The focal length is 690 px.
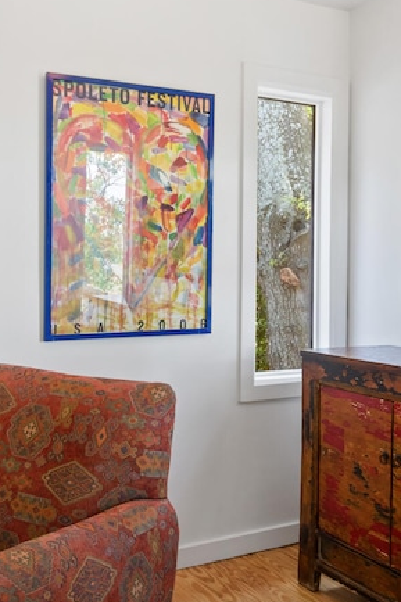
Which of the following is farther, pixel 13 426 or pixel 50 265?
pixel 50 265

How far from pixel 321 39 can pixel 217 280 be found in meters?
1.24

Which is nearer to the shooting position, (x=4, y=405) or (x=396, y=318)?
(x=4, y=405)

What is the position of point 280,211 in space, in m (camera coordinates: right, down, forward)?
(0.36, -0.41, 3.16)

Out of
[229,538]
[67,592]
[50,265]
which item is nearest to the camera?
[67,592]

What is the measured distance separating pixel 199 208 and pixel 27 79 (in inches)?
33.7

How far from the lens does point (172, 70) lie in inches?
108

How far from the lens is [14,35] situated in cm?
238

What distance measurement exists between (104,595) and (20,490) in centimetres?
46

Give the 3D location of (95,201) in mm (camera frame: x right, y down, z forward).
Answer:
(-407, -381, 2580)

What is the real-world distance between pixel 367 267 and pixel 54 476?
6.23ft

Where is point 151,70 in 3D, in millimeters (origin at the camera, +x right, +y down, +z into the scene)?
(-197, -923, 2687)

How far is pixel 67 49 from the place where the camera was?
2498mm

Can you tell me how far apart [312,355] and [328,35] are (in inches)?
60.0

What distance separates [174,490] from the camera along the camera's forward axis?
281 centimetres

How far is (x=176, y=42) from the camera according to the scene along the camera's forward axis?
2.75 metres

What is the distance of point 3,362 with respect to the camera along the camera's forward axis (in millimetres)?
2443

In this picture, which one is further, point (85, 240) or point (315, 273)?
point (315, 273)

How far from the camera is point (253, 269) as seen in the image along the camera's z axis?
9.80ft

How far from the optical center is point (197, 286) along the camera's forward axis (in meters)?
2.83

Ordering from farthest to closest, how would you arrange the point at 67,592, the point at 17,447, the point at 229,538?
the point at 229,538 → the point at 17,447 → the point at 67,592

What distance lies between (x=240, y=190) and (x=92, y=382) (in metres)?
1.33

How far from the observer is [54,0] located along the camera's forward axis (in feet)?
8.08
